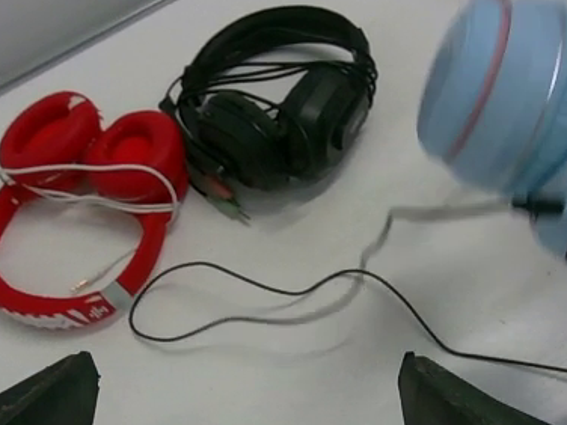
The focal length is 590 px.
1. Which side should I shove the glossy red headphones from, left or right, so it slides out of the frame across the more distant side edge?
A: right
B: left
B: left
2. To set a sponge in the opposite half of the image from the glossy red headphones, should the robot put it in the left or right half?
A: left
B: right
B: right
